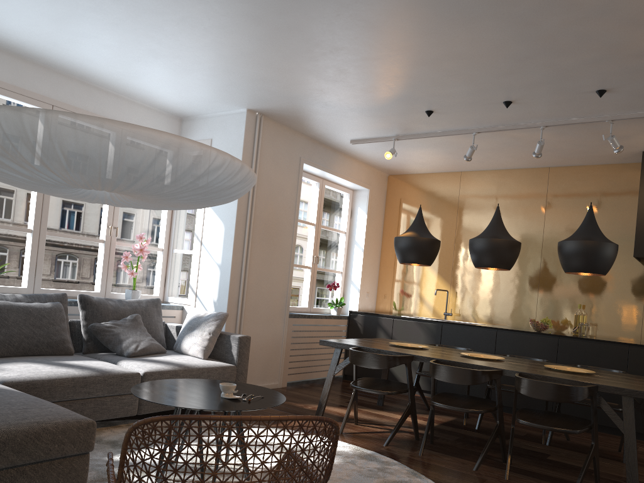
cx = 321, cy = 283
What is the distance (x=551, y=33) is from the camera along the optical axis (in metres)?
3.38

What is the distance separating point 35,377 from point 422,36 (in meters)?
3.22

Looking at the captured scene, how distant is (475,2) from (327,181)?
12.9 ft

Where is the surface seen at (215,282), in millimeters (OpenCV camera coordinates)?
(-1052, -6, 5486)

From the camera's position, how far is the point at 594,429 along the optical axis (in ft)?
11.6

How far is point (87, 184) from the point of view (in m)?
2.35

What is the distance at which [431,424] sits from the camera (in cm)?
424

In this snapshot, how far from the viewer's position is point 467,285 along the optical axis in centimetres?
694

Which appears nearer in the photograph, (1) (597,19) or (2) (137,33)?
(1) (597,19)

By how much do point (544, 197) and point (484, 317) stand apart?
157 cm

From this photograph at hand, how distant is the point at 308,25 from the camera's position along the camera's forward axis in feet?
11.7

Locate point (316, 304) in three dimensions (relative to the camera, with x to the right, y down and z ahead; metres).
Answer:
(-0.51, 2.04, 53.05)

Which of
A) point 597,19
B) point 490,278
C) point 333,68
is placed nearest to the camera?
point 597,19

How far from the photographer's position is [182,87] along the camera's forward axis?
496cm

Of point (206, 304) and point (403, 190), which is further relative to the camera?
point (403, 190)

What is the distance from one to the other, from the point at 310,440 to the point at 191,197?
1370 millimetres

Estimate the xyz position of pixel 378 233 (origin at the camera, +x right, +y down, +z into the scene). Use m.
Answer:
(0.77, -0.68, 7.60)

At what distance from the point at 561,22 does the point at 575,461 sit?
3059 millimetres

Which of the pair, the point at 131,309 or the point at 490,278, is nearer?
the point at 131,309

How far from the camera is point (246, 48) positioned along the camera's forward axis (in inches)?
158

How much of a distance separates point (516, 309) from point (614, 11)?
4.00 metres

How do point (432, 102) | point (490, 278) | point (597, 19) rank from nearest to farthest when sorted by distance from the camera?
point (597, 19)
point (432, 102)
point (490, 278)

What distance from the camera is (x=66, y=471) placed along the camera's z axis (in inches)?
97.4
